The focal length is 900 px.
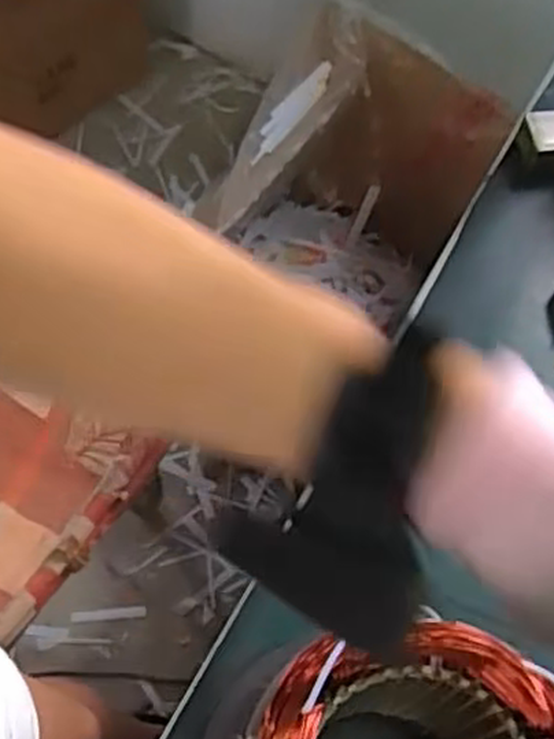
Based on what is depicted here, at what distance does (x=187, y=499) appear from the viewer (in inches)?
52.47

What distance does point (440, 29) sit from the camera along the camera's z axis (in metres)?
1.473

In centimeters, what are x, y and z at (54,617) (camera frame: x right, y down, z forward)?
(-31.8, 35.5, 122.5)

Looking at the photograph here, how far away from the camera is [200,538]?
131.7 centimetres

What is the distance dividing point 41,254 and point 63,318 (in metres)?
0.019

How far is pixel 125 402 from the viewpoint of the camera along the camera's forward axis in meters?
0.286

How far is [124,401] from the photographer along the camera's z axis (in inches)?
11.26

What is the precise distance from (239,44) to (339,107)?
19.78 inches

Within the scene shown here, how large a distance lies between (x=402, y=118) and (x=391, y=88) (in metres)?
0.042

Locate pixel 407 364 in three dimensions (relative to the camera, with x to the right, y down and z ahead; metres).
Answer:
(0.037, 0.000, 0.259)

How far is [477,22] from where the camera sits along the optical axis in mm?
1455

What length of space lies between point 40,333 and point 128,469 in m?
0.581

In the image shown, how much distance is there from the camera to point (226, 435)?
280mm

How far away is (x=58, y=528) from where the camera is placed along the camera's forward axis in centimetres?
79.2

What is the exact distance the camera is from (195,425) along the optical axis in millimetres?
285

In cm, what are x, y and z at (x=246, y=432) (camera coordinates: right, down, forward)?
(-1.0, 2.1, 27.8)
